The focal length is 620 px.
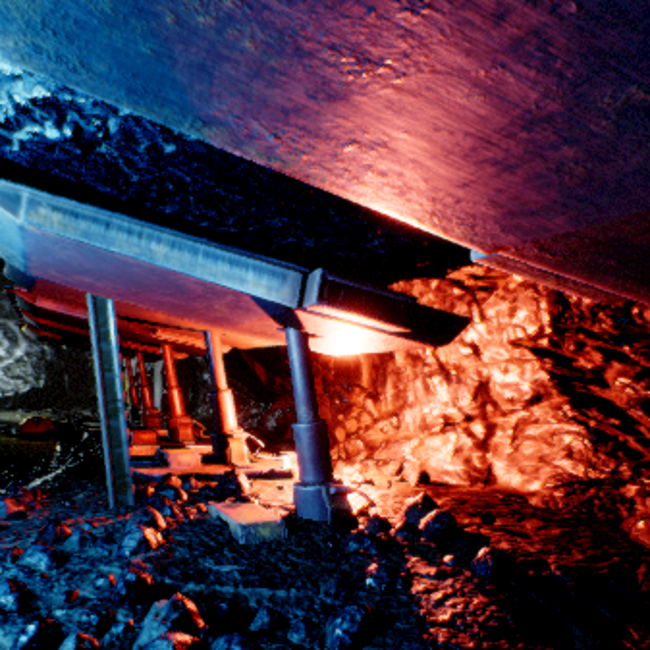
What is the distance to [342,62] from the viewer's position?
1.35 m

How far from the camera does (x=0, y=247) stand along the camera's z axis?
13.6 ft

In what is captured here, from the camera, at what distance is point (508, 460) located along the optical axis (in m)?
5.94

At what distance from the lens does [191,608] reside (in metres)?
2.76

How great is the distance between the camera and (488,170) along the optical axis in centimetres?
164

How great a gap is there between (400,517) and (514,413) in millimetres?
2003

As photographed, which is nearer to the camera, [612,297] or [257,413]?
[612,297]

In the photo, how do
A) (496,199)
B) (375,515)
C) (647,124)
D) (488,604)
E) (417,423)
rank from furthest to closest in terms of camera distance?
1. (417,423)
2. (375,515)
3. (488,604)
4. (496,199)
5. (647,124)

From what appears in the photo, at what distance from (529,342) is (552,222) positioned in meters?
3.87

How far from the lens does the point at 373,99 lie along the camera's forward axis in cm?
145

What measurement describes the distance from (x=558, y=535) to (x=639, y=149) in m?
3.40

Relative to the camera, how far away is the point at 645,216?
171 cm

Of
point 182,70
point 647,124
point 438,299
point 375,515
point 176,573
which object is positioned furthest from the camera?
point 438,299

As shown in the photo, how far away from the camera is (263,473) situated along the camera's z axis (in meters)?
6.22

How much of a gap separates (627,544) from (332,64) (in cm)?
375

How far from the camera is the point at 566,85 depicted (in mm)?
1275

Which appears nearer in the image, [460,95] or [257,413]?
[460,95]

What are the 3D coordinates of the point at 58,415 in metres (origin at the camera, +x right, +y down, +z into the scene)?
(-7.42, 2.59, 16.55)

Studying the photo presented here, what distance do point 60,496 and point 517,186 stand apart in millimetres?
5191

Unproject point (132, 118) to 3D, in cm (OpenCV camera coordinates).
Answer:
(-76, -77, 254)

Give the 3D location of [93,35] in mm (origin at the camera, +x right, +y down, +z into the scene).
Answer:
(-501, -599, 1432)

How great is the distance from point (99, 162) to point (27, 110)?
34cm

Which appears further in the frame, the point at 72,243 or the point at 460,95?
the point at 72,243
